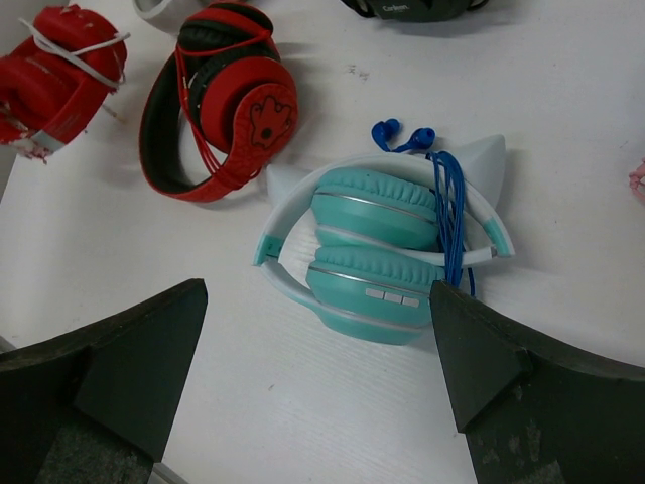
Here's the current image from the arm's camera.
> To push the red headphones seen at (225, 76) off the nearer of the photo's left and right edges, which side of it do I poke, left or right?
Right.
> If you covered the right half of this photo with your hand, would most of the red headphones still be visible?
Yes.
